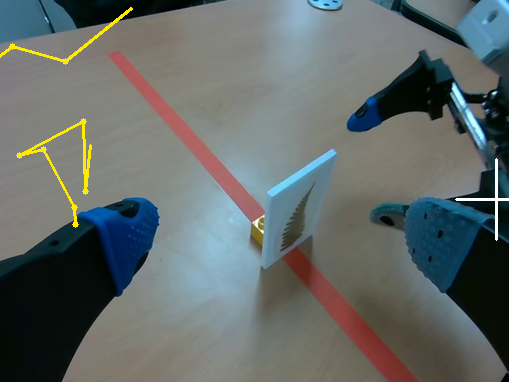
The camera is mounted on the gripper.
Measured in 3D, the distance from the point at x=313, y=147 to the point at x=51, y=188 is 279 mm.
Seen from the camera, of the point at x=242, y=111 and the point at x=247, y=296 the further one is the point at x=242, y=111.
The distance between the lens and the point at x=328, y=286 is 271 mm.
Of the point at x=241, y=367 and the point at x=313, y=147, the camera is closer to the point at x=241, y=367.
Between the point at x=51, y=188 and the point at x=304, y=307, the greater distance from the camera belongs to the point at x=51, y=188.
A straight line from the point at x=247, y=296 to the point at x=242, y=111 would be 232 mm long.
